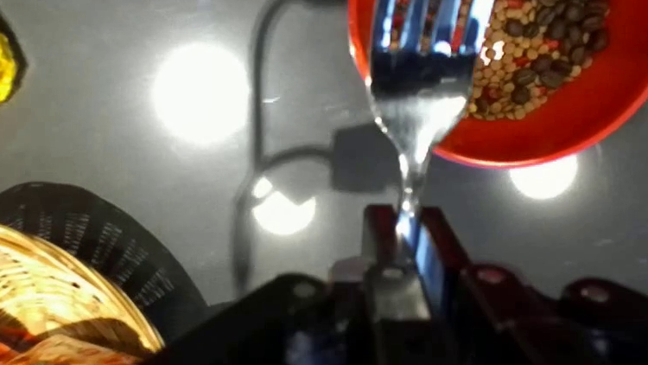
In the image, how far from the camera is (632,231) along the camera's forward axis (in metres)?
0.343

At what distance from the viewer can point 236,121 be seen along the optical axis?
325mm

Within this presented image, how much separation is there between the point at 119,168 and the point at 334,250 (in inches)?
4.79

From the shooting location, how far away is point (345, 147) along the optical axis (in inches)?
12.97

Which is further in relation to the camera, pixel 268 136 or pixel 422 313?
pixel 268 136

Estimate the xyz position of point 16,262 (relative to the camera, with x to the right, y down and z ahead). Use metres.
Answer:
(-0.151, 0.039, 0.304)

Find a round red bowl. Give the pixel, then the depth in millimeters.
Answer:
(638, 2), 286 millimeters

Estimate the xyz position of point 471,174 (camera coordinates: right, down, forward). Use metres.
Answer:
(0.077, -0.004, 0.335)

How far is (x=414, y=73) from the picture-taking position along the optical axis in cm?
15.5

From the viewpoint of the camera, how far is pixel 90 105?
32.1 cm

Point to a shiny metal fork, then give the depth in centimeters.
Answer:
(419, 97), 15.7 centimeters

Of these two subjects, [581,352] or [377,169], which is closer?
[581,352]

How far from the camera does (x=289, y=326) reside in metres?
0.110

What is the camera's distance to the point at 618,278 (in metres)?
0.348

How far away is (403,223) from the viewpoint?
15.8 cm

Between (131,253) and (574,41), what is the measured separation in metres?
0.245

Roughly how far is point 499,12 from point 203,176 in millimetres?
167

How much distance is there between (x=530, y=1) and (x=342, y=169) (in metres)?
0.120

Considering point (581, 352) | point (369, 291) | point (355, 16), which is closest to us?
point (581, 352)
